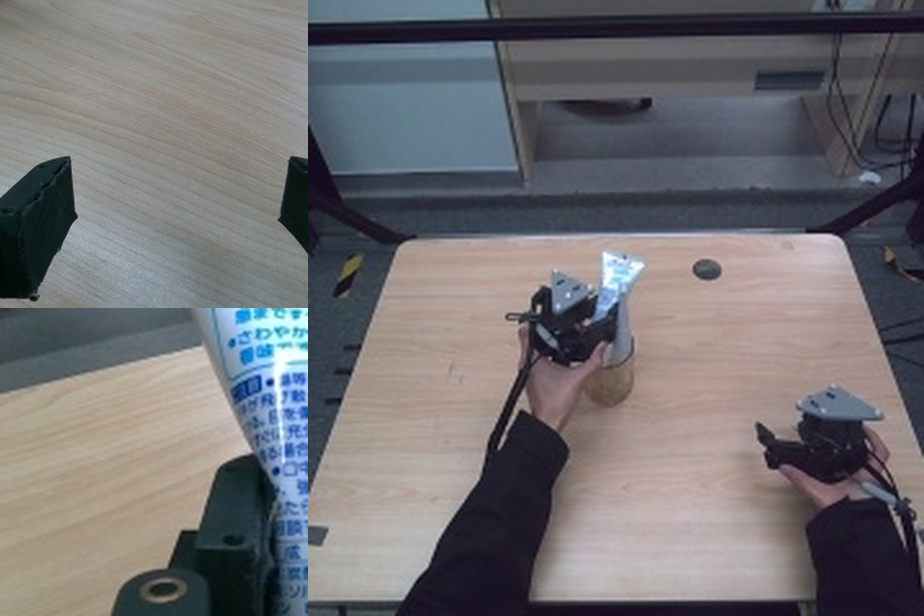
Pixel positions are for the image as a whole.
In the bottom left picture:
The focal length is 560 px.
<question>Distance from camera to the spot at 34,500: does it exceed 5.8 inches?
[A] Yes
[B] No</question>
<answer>A</answer>
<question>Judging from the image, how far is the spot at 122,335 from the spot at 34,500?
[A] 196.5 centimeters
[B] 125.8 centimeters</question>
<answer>B</answer>
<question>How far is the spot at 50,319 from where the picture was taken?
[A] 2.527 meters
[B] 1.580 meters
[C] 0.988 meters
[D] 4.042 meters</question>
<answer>B</answer>
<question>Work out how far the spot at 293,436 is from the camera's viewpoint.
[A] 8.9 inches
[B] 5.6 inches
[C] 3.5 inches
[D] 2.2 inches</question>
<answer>C</answer>
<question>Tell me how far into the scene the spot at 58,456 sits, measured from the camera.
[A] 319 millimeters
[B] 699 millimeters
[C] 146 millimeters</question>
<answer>A</answer>
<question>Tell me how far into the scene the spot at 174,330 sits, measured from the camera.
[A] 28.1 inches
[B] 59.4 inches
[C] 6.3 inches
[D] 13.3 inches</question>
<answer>B</answer>
